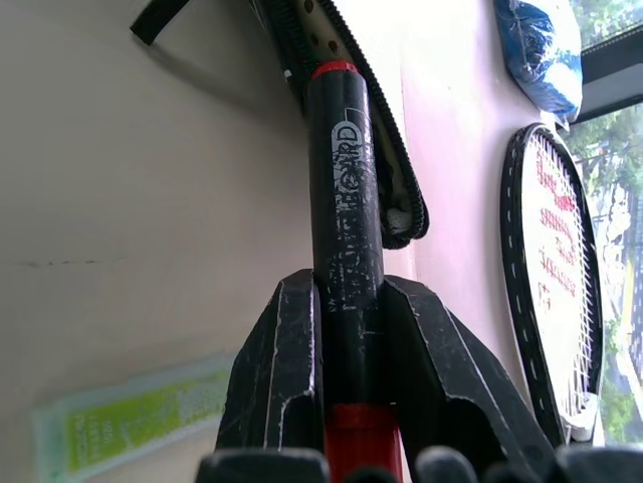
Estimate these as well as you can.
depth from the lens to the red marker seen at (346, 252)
0.090 m
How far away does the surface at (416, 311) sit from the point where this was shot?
0.073 m
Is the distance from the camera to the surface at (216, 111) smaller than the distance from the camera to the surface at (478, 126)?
yes
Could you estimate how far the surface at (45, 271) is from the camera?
0.127 m
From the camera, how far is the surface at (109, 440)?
0.123 m
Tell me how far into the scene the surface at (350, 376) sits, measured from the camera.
0.077 m
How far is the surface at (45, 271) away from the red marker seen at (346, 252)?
0.101 m
